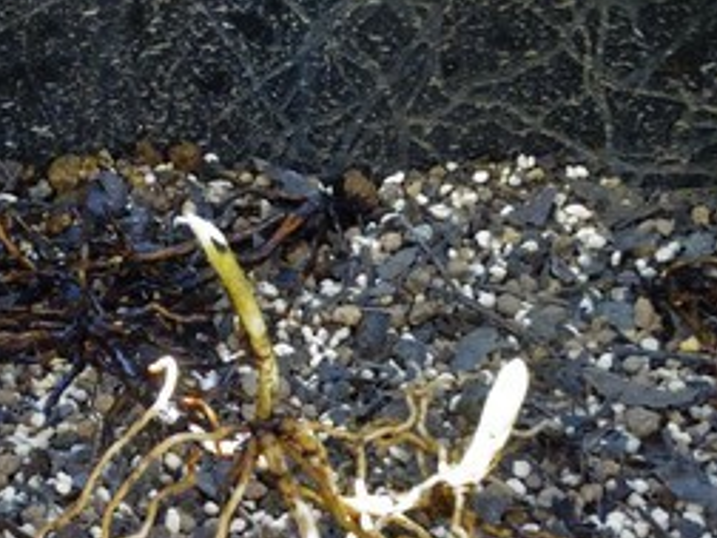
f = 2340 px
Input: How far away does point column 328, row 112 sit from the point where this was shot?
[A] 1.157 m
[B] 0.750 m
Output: [B] 0.750 m
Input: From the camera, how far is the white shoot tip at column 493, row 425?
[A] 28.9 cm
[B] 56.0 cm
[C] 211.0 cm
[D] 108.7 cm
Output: [B] 56.0 cm
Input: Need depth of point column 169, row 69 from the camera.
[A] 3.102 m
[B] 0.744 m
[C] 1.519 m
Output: [B] 0.744 m
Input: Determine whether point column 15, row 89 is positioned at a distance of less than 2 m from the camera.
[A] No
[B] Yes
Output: [B] Yes
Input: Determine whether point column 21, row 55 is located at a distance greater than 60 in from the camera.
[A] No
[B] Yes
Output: [A] No
